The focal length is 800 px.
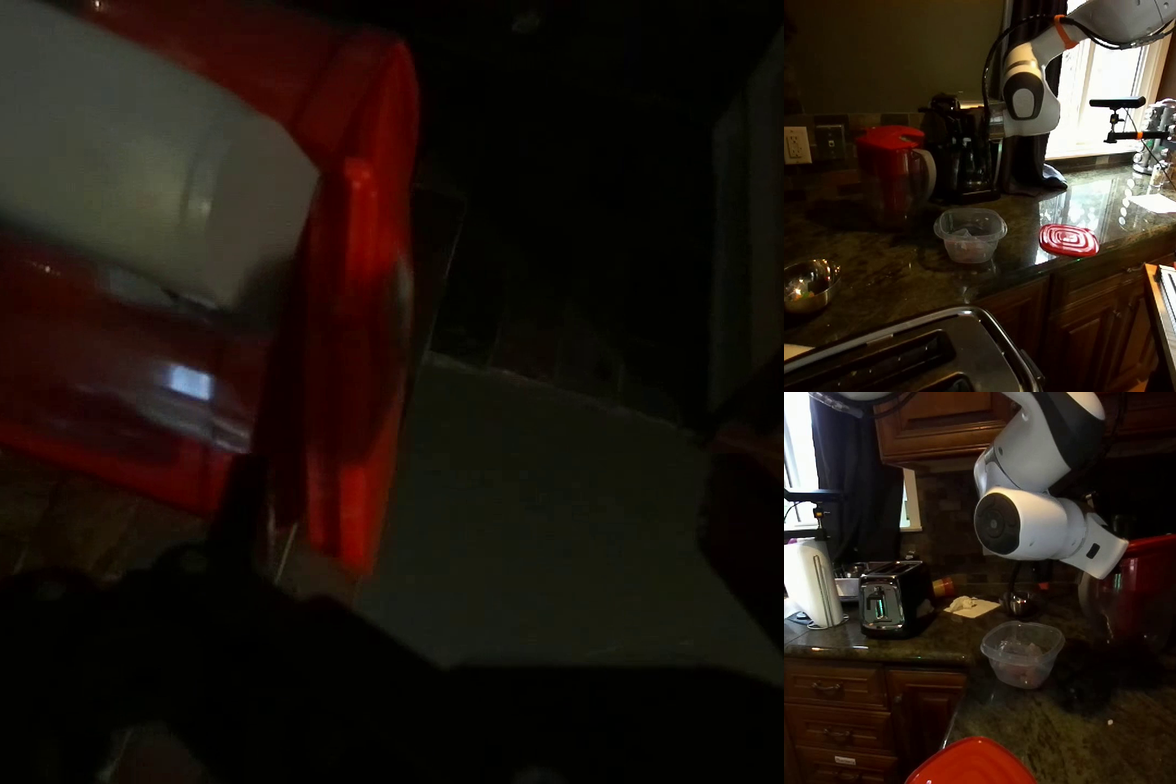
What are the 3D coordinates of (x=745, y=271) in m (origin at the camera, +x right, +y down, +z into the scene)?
(0.272, -0.093, 0.643)

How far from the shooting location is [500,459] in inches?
21.95

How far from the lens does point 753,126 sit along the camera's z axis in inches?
28.64

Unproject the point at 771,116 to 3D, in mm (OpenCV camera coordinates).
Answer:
(321, -234, 706)

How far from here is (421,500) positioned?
53.0 centimetres

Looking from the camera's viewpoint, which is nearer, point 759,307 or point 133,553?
point 133,553

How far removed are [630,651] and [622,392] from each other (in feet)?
0.626

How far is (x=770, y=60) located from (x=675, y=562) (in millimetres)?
474

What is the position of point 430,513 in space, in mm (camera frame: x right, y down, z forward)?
(24, 80, 526)

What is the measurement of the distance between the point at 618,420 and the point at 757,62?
39.0 centimetres

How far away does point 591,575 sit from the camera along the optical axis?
0.526 metres

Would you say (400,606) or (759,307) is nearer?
(400,606)

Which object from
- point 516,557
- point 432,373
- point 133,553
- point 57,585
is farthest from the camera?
point 432,373

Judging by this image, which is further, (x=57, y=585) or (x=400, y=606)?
(x=400, y=606)

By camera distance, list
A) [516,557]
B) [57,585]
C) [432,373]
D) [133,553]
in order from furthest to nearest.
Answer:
[432,373], [516,557], [133,553], [57,585]

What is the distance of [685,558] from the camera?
544 millimetres

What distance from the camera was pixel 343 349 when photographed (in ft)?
0.537

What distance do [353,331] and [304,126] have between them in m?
0.042

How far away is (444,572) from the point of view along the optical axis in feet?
1.667

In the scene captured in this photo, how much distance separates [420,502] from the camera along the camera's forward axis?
0.529 metres

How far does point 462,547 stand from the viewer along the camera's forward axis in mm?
520

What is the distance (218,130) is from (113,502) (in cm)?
40.6

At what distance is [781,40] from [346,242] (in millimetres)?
718
